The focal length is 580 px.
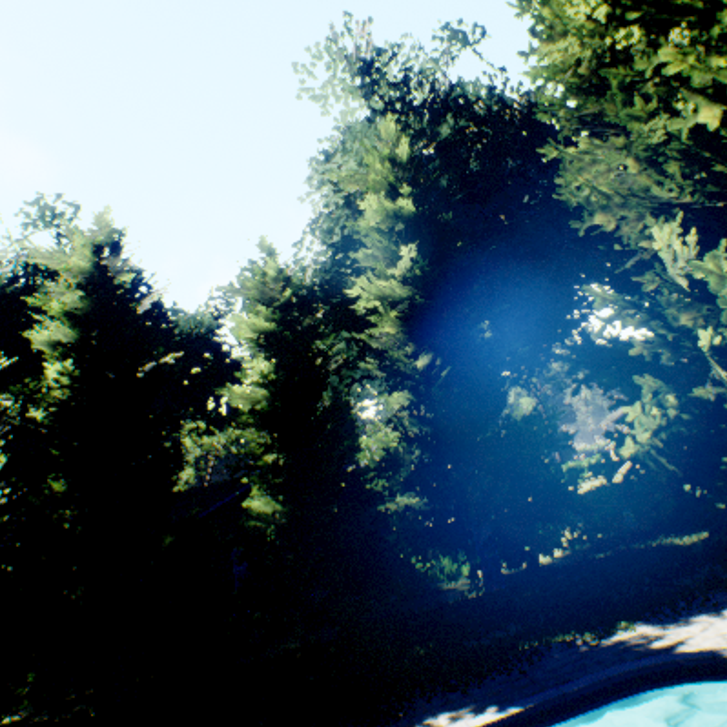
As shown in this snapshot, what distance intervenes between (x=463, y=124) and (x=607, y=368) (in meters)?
17.4

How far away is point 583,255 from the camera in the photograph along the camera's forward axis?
111 ft

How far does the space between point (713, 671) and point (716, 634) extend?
103 centimetres

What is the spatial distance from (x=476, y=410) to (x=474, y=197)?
16400 millimetres

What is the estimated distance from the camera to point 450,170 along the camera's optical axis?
30.0 metres

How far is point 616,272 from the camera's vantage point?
55.1ft

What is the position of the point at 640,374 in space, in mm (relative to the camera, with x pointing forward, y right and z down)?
(15857, 7853, 252)

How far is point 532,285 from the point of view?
28.4 metres

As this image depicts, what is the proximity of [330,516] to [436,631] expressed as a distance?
4457 mm

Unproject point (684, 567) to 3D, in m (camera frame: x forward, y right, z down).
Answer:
(15.55, 8.62, 5.35)

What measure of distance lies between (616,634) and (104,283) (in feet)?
54.6

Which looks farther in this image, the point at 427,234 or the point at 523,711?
the point at 427,234

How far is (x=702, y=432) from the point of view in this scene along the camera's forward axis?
13704 millimetres

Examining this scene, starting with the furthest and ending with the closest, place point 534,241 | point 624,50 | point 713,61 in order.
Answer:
1. point 534,241
2. point 624,50
3. point 713,61

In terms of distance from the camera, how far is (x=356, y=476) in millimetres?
27113

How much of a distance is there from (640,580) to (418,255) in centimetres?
1147

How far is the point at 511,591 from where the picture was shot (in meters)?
18.1

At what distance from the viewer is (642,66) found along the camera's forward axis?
1302 cm

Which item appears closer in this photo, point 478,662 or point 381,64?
point 478,662

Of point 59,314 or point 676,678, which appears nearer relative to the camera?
point 676,678

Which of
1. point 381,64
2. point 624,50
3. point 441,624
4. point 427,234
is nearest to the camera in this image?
point 624,50

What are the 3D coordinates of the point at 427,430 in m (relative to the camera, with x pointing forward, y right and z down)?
(17.95, 2.02, 1.91)

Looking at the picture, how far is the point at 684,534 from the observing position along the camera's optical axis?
63.5 feet
